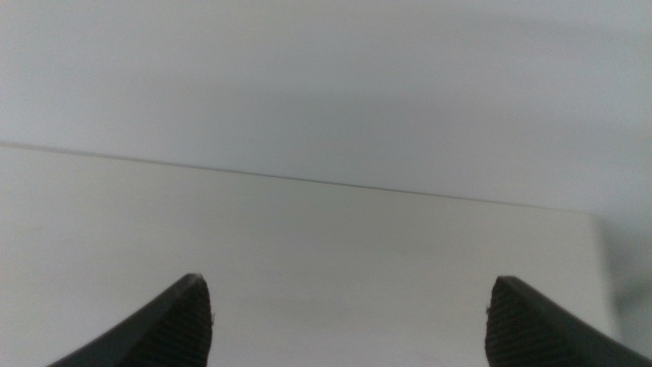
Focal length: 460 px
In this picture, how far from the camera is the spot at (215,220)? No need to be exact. Depth: 60 centimetres.
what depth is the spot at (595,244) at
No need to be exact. Maybe 62 centimetres.
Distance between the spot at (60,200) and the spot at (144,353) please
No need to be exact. Roughly 61 centimetres in a straight line.
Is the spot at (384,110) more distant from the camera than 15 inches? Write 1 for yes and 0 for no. 1
